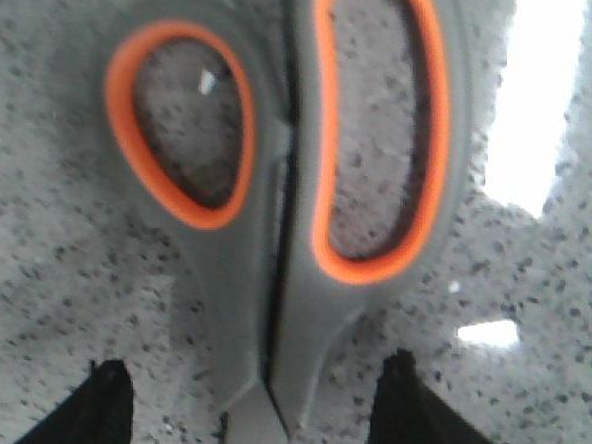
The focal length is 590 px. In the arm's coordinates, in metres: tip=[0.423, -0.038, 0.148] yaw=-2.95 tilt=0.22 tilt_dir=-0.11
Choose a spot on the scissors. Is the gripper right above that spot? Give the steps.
Scissors: pixel (278, 213)
Spot straight below the gripper: (267, 365)
Offset right in the image ≈ -0.001 m
Offset up in the image ≈ 0.033 m
Image right, in the arm's axes = (cos(yaw), sin(yaw)) = (cos(-2.95), sin(-2.95)) = (-0.982, -0.190)
Image up, in the arm's axes = (-sin(yaw), cos(yaw)) = (0.190, -0.982)
Move = offset right × image right + offset up × image up = -0.001 × (-0.982, -0.190) + 0.033 × (0.190, -0.982) = (0.007, -0.032) m
Goal = tip + move = (0.423, -0.038) + (0.007, -0.032) = (0.430, -0.070) m
Length of the move = √(0.007² + (-0.032)²) = 0.033 m
Lined up (within 0.02 m)? 0.033 ≥ 0.02, so no
